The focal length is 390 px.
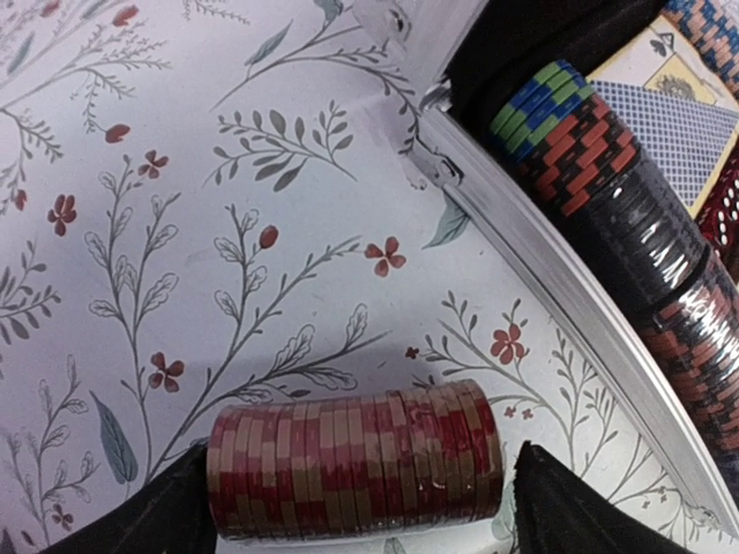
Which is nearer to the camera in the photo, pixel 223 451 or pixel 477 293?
pixel 223 451

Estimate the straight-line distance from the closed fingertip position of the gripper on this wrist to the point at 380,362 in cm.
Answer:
3.6

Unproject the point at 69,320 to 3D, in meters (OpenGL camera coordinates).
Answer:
(-0.111, -0.018, -0.118)

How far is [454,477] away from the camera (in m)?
0.078

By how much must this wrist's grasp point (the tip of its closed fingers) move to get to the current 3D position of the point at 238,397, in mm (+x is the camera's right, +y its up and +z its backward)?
(-41, 12, -23)

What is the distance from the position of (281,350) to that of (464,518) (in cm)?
7.3

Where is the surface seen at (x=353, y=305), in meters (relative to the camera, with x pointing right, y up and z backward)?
(-0.004, -0.010, -0.123)

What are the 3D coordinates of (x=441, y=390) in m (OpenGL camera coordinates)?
(0.019, -0.030, -0.095)

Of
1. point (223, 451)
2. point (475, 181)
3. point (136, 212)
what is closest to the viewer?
point (223, 451)

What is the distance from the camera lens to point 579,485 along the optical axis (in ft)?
0.224

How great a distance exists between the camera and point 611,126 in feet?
0.289

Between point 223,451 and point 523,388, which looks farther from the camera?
point 523,388

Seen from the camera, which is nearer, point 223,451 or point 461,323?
point 223,451

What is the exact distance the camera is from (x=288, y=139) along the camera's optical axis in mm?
132

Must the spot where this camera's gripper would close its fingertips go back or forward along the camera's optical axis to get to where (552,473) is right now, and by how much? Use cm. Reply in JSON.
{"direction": "back", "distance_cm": 1.9}

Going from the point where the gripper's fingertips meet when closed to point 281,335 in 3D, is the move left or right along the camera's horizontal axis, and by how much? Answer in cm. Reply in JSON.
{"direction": "left", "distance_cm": 2.7}

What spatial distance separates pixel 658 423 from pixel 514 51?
126mm

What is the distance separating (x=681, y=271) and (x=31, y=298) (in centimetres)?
22.5

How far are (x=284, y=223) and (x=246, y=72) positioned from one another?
0.066 metres

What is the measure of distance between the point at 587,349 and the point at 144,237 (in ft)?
0.515

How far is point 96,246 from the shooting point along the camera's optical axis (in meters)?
0.123

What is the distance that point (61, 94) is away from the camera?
134 mm

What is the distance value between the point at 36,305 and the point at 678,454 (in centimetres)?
24.7

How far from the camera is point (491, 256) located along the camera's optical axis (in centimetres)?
12.7

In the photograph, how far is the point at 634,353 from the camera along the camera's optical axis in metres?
0.090

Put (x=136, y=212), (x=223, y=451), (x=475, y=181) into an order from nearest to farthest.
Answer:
(x=223, y=451), (x=475, y=181), (x=136, y=212)

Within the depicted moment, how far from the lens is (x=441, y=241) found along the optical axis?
0.127m
